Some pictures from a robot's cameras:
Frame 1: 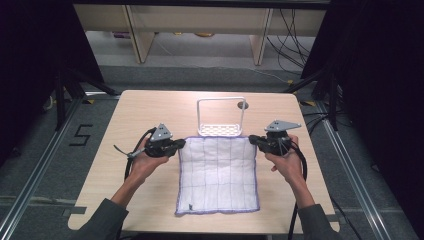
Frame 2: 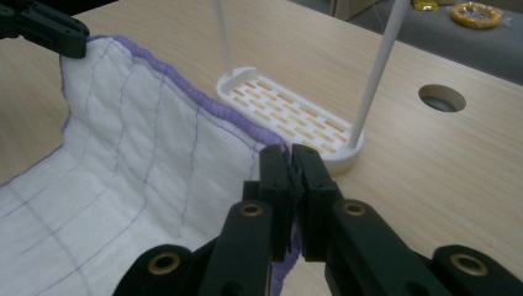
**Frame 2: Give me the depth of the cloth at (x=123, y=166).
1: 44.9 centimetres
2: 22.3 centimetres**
2

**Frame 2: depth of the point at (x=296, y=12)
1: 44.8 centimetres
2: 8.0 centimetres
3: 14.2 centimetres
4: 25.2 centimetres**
1

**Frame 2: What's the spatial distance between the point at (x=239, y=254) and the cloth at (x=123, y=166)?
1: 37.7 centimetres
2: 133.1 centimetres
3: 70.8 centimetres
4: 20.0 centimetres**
4

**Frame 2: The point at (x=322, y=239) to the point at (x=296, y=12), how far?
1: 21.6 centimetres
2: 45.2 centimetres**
2

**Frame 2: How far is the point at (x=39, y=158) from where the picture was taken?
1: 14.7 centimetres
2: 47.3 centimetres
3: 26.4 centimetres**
3

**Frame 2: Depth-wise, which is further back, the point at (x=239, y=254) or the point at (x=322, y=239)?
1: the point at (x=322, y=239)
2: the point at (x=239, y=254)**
1

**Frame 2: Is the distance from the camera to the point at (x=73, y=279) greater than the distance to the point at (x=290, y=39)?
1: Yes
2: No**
2

